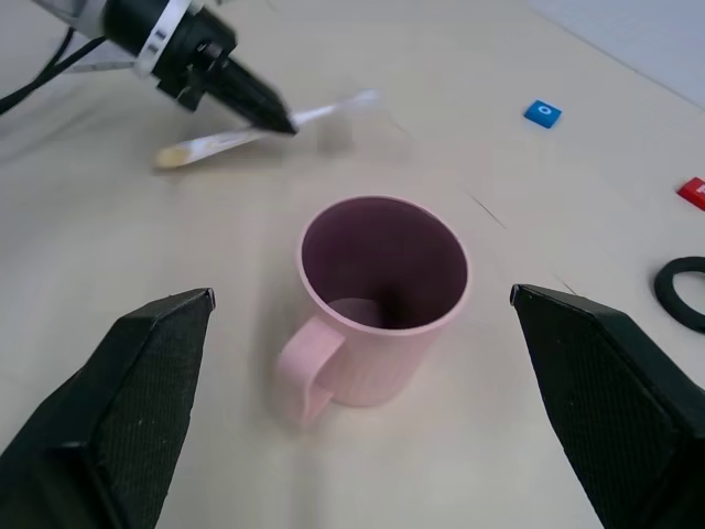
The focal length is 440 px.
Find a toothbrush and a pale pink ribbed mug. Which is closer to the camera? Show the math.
Toothbrush: at (180, 154), depth ~ 33.2 cm
Pale pink ribbed mug: at (386, 270), depth ~ 24.9 cm
Depths: 24.9 < 33.2
Closer: pale pink ribbed mug
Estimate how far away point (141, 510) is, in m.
0.066
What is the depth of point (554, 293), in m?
0.093
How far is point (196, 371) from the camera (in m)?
0.092
